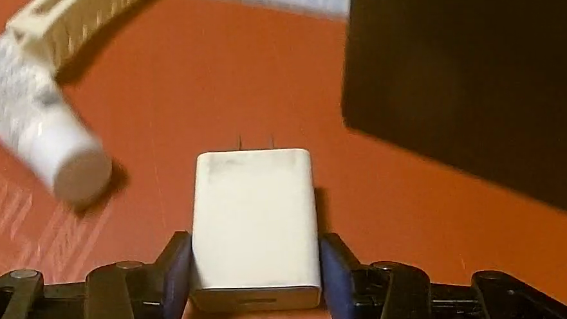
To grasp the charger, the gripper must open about 35 mm.
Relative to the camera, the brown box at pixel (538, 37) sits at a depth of 119 mm.
